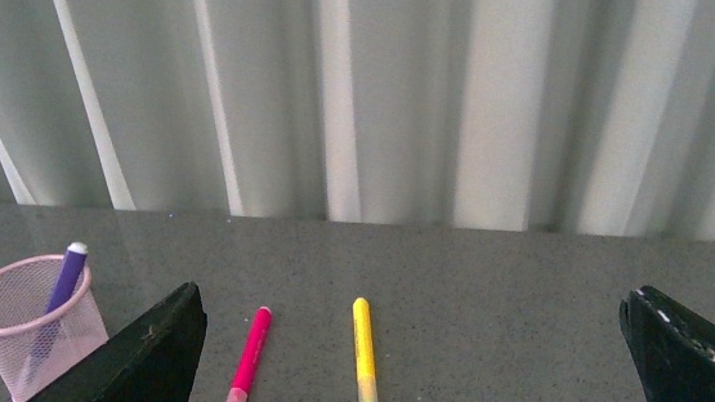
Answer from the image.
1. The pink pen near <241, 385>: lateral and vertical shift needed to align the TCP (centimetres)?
Move 11.0 centimetres to the left and 28.5 centimetres down to align with the pink pen near <241, 385>.
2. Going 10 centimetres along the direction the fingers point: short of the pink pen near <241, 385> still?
Yes.
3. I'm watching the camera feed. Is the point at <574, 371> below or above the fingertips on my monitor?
In the picture, the point at <574, 371> is below the fingertips.
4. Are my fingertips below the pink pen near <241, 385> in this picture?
No.
